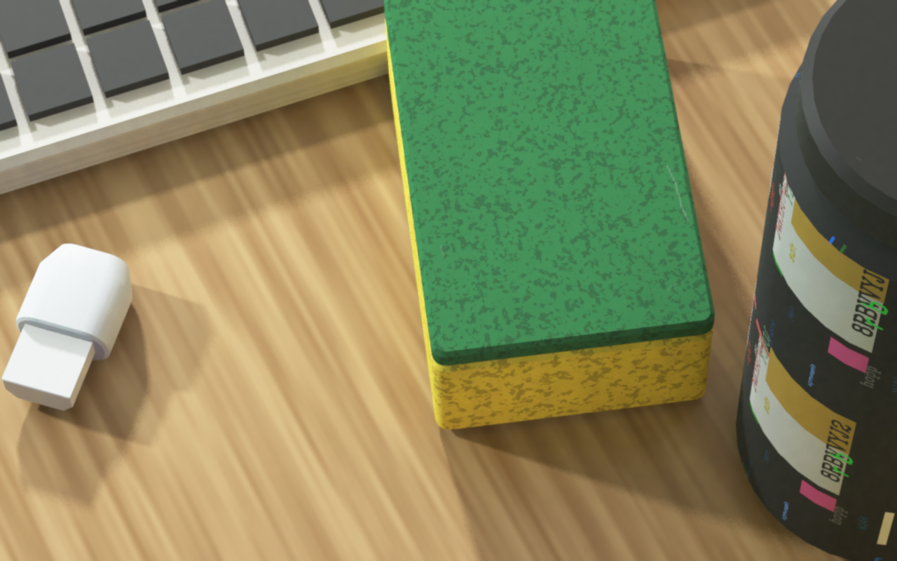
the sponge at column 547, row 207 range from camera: 66 centimeters
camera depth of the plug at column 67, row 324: 68 centimeters
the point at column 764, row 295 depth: 60 centimeters
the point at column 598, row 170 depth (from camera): 67 centimeters
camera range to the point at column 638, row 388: 67 centimeters
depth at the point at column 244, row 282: 70 centimeters
